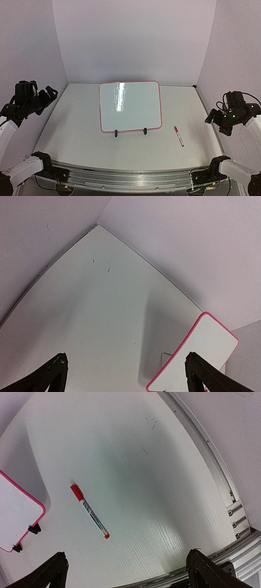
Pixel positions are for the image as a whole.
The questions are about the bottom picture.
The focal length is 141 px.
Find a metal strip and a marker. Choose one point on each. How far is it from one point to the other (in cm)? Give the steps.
Metal strip: at (212, 461), depth ≈ 22.9 cm
Marker: at (89, 511), depth ≈ 29.8 cm
Gap across the image ≈ 26.4 cm
Depth gap = 29.8 - 22.9 = 6.9 cm
Distance = sqrt(gap across the image^2 + depth gap^2) = sqrt(26.4^2 + 6.9^2) = 27.3 cm
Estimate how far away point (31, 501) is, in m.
0.29
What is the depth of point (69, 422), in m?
0.31
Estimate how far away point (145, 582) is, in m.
0.27
